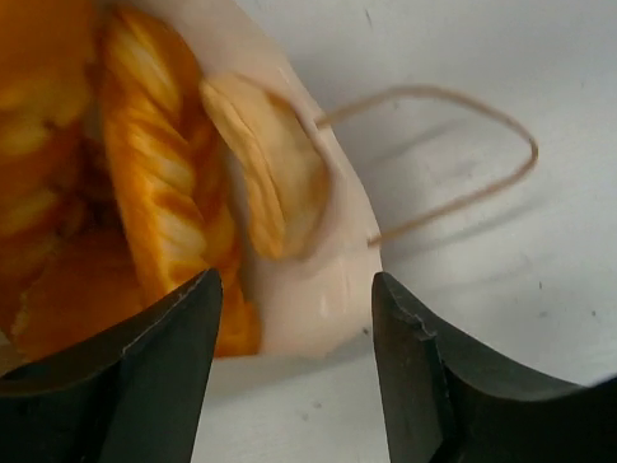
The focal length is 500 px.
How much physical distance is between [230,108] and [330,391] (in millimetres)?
237

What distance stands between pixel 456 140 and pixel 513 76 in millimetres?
53

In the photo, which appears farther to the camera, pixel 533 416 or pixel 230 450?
pixel 230 450

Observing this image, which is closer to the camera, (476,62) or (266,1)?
(476,62)

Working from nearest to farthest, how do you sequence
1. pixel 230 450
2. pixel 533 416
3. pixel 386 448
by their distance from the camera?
pixel 533 416 < pixel 386 448 < pixel 230 450

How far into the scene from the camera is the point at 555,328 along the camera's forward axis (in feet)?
1.02

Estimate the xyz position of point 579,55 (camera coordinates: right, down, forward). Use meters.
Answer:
(0.166, -0.108, 0.299)

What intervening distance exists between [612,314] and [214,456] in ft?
1.08

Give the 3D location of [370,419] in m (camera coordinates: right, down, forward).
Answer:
(0.046, 0.138, 0.367)

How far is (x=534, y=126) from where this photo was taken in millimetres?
311

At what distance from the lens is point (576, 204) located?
30.3 cm

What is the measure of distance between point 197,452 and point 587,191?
37.2cm

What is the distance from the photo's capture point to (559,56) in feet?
1.00

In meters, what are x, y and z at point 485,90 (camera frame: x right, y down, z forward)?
(0.116, -0.092, 0.323)

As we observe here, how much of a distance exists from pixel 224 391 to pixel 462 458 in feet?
1.25

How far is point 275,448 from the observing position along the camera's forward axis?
0.40 meters

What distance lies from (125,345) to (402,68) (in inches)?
12.09

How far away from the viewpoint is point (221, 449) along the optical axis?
0.43 meters

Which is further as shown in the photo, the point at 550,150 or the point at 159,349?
the point at 550,150

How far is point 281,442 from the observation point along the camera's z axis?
401 mm

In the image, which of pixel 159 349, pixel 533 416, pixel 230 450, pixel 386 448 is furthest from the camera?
pixel 230 450

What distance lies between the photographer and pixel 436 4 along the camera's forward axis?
33.4cm

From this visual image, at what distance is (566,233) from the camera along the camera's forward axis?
1.003 ft
